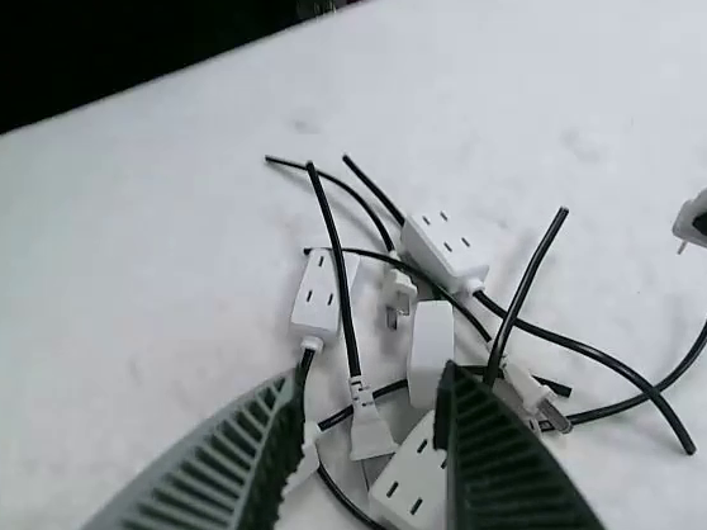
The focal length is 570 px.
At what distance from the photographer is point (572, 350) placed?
0.902ft

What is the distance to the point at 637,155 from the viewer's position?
1.084 ft

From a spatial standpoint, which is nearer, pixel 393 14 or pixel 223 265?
pixel 223 265

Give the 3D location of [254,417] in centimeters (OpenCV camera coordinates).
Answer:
(-1.8, 2.8, 10.5)

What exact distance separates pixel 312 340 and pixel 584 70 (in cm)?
24.2

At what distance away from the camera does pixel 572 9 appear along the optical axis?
1.312 ft

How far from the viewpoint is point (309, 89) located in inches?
14.70

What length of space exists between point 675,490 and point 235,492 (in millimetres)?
221

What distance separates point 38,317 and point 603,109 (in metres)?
0.34

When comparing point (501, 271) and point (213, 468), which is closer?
point (213, 468)

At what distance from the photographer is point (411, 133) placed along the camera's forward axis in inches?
13.69

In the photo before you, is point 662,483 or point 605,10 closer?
point 662,483

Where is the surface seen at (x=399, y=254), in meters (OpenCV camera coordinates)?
(0.024, -0.006, 0.307)

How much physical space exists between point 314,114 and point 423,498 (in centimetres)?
23.4

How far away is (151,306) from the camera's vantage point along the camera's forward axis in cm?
30.0

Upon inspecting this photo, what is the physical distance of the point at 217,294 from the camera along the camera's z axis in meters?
0.30

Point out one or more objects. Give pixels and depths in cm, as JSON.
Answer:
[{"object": "side socket", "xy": [317, 289], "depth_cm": 29.4}]

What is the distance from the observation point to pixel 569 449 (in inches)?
9.94
